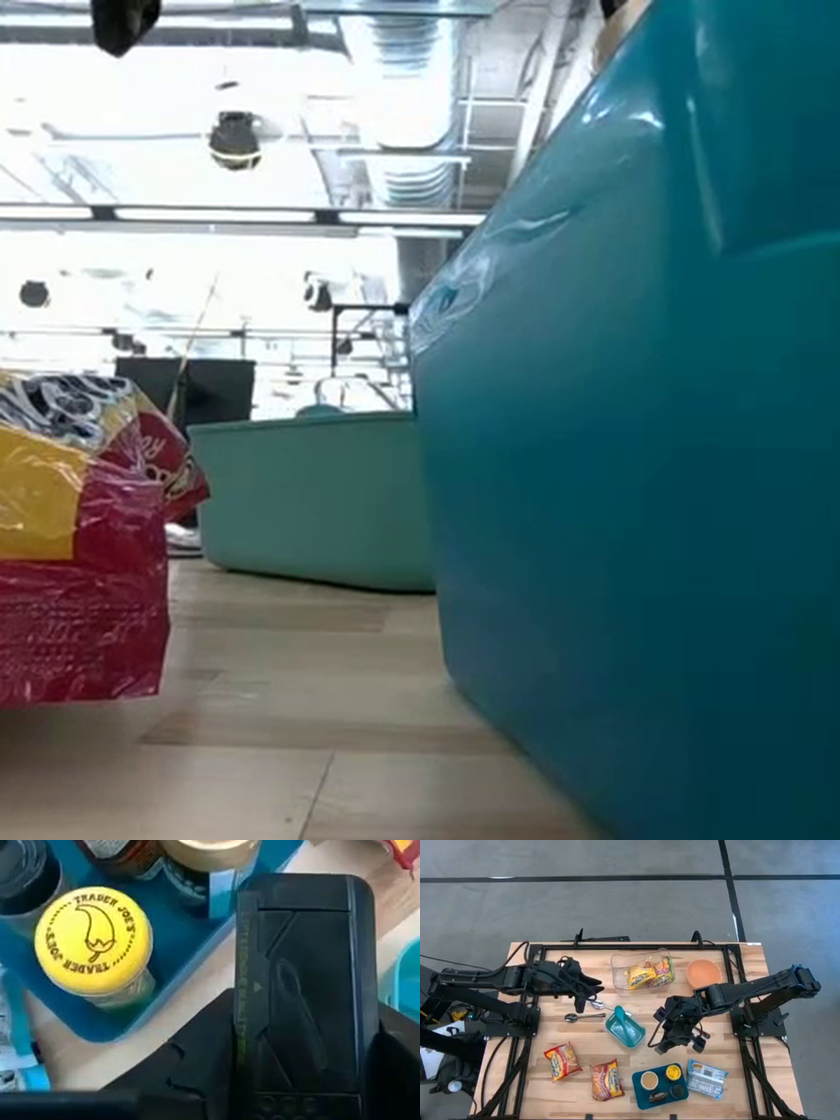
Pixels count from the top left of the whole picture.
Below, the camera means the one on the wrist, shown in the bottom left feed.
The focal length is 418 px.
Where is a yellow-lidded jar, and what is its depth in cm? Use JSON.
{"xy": [90, 937], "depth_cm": 18.1}
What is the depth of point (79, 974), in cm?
17.6
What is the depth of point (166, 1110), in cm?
4.3
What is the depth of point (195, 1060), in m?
0.068
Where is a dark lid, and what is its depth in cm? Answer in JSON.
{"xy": [4, 861], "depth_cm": 19.0}
